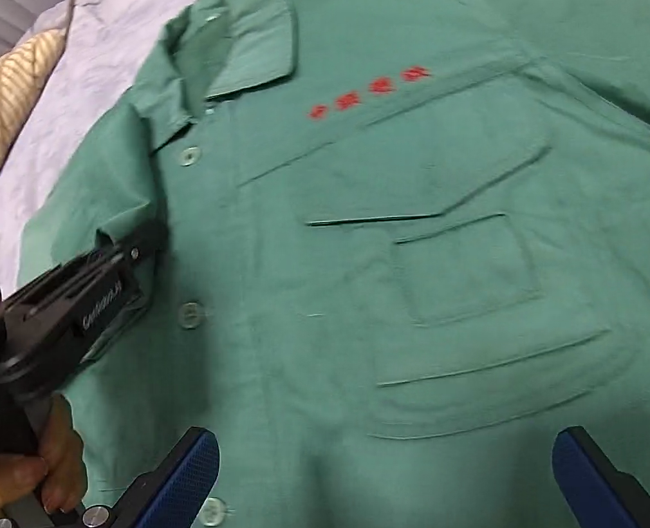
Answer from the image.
- camera depth of the surface at <216, 378> (cm): 19.5
- the surface at <279, 5> z distance from camera (cm): 25.5
- nearer item, the surface at <528, 386> vs the surface at <161, 127>: surface at <528, 386>
- depth to the surface at <525, 479> (cm): 11.4
